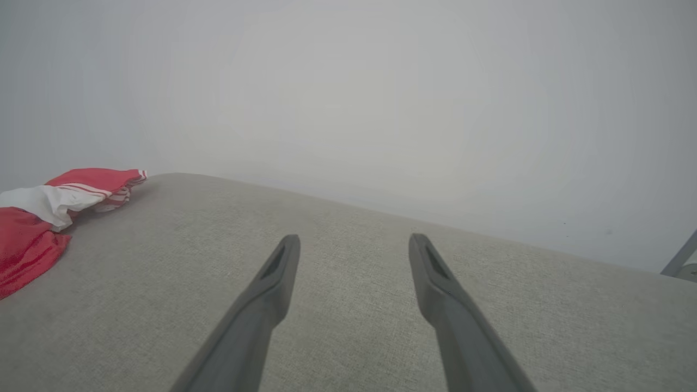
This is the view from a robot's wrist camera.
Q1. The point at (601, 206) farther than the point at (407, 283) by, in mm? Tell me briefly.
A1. 132 mm more distance.

